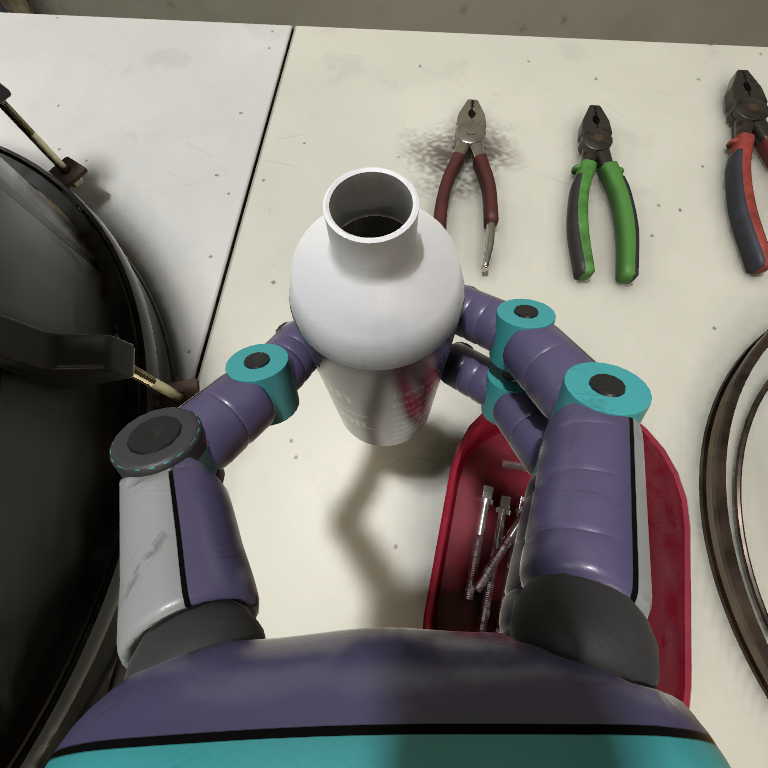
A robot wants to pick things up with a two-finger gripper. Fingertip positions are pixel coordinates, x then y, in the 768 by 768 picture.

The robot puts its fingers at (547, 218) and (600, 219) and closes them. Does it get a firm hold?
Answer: Yes

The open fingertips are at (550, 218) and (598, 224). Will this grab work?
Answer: Yes

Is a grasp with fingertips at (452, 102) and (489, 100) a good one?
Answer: No

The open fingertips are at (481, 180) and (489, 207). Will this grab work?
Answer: No

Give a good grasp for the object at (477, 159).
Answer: [[462, 185], [503, 183]]

